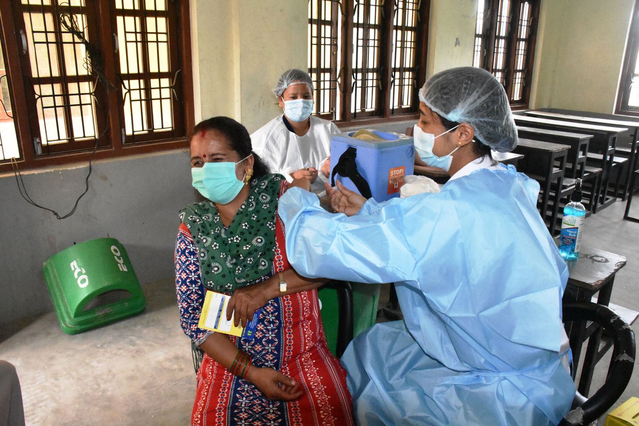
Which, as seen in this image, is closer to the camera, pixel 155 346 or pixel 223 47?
pixel 155 346

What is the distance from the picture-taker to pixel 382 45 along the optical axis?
16.8 feet

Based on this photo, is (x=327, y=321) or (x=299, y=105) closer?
(x=327, y=321)

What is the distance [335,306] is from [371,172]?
70cm

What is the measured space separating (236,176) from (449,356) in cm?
90

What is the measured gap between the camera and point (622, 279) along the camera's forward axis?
3596 mm

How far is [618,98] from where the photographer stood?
6992mm

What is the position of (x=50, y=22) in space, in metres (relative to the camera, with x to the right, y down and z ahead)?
(-1.63, -1.15, 2.89)

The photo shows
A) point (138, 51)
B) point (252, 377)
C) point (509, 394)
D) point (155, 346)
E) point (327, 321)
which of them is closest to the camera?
point (509, 394)

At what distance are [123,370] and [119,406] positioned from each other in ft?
0.96

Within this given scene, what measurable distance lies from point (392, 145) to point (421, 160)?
23cm

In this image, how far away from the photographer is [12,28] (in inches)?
108

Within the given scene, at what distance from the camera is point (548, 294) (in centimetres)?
121

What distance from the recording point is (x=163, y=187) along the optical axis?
3426 millimetres

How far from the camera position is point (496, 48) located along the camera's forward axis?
22.0 feet

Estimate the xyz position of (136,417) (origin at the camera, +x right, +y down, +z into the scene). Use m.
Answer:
(-0.84, 0.94, 2.19)

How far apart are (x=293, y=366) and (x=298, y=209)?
1.81 ft

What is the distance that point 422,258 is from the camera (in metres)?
1.23

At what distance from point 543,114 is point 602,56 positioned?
1.33 metres

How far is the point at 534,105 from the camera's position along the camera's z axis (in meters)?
7.56

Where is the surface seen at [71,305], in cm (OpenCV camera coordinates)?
(-145, 54, 279)

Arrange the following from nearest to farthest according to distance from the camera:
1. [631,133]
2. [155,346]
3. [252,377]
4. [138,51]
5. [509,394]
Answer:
[509,394], [252,377], [155,346], [138,51], [631,133]

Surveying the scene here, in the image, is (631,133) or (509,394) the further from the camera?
(631,133)
